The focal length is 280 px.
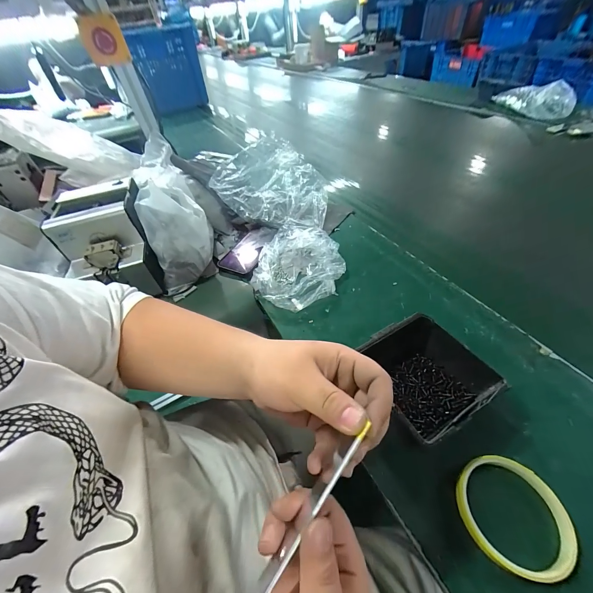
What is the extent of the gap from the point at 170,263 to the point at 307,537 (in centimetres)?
43.2

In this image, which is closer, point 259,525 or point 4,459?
point 4,459

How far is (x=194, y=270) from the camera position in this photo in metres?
0.49

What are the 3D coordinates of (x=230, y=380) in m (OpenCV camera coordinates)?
(-0.060, 0.076, 0.247)

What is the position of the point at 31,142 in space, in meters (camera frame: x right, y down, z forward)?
(-0.522, -0.303, 0.542)

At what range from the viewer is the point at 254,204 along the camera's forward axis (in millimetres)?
621

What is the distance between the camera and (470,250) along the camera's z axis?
4.245 feet

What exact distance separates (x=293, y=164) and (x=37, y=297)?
0.55 m

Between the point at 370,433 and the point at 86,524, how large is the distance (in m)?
0.20

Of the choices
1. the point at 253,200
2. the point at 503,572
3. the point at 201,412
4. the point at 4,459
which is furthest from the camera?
the point at 253,200

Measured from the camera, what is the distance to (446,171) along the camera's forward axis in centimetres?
146.1

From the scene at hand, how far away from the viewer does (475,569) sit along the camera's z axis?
0.24m

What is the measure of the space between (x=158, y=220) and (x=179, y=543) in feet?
1.33

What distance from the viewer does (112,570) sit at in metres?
0.17

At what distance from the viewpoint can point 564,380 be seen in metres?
0.33

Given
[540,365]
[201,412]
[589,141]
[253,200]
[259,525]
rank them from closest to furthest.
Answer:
[259,525] → [540,365] → [201,412] → [253,200] → [589,141]

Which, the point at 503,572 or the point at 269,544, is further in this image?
the point at 503,572

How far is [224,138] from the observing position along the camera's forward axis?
111.0 centimetres

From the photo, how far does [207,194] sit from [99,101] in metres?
1.84

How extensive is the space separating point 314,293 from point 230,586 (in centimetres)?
34.4

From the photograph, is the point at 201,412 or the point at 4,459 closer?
the point at 4,459

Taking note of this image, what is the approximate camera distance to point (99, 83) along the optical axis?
1.70 metres

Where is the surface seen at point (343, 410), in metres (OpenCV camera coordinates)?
(0.030, 0.072, 0.173)
